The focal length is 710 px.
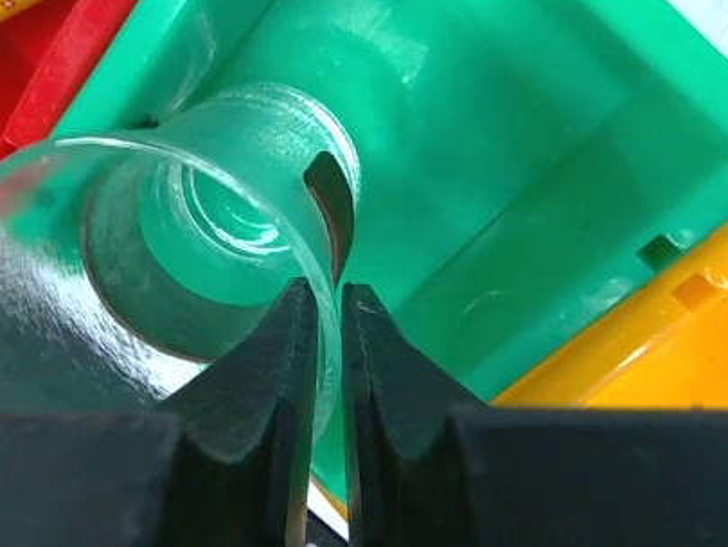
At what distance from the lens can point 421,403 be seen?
8.5 cm

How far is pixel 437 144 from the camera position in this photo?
8.79 inches

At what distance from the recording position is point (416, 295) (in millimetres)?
246

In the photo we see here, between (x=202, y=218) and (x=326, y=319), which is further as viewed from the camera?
(x=202, y=218)

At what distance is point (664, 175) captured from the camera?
154 millimetres

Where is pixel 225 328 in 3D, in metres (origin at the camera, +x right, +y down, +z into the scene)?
(-0.038, 0.015, 0.192)

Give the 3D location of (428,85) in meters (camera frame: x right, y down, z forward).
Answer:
(0.020, -0.058, 0.215)

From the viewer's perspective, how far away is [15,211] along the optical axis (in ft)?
0.474

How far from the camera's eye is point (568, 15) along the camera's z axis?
0.197 metres

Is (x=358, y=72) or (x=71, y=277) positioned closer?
(x=71, y=277)

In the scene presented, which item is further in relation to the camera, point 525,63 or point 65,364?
point 525,63

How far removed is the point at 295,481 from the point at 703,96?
0.338 ft

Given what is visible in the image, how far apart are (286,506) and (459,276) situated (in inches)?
6.23

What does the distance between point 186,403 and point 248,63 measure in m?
0.162

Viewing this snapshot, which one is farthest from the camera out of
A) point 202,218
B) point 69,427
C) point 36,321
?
point 202,218

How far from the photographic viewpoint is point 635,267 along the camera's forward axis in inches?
5.89

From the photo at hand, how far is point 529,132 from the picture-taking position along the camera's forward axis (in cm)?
21.5

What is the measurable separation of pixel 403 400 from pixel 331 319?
0.050 metres

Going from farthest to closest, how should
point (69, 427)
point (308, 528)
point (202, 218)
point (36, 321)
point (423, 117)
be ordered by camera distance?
point (308, 528) > point (423, 117) > point (202, 218) > point (36, 321) > point (69, 427)

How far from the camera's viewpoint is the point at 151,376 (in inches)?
6.94

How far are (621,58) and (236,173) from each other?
0.128 meters

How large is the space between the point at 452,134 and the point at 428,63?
2.3 cm

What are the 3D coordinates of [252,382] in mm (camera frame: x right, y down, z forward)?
(-14, 14, 91)
